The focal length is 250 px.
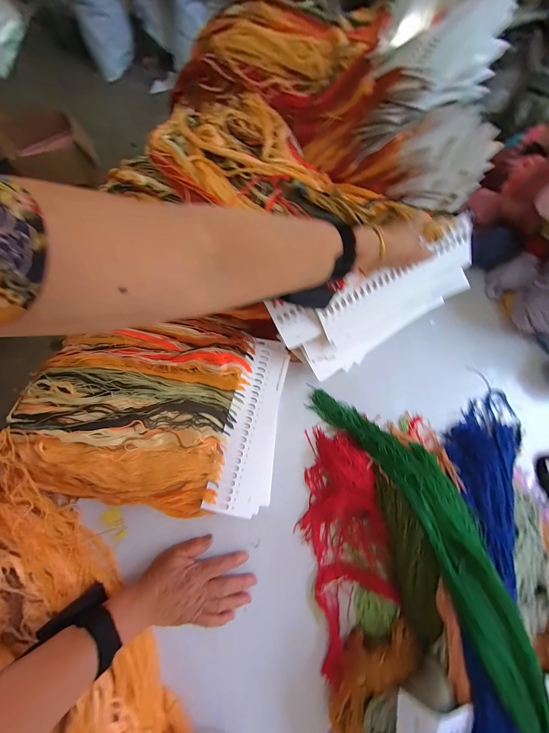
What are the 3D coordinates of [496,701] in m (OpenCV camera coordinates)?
(0.235, 0.354, 0.266)

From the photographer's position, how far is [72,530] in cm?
39.7

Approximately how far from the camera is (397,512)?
14.01 inches

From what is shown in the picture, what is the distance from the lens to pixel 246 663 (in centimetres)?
37.2

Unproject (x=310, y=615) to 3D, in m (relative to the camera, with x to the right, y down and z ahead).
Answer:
(0.054, 0.378, 0.383)

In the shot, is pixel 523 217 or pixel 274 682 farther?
pixel 523 217

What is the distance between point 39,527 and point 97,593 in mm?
142

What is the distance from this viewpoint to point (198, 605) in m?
0.356

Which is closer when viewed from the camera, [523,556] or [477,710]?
[477,710]

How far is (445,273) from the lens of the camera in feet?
1.284

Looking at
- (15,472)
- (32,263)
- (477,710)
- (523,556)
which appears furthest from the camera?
(15,472)

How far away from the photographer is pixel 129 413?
41.4cm

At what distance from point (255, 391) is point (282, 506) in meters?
0.197

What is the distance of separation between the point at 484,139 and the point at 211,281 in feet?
2.498

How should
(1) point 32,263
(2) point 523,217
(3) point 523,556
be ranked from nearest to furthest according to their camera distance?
(1) point 32,263 < (3) point 523,556 < (2) point 523,217

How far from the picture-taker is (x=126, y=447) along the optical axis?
400 millimetres

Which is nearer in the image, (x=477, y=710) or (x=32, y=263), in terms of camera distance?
(x=32, y=263)

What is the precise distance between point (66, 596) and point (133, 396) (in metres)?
0.290

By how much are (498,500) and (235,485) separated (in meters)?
0.396

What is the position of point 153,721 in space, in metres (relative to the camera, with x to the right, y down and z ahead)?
(-0.151, 0.442, 0.313)

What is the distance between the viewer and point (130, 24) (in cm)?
159.7

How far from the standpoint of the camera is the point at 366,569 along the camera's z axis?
383 mm

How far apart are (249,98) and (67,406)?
652mm
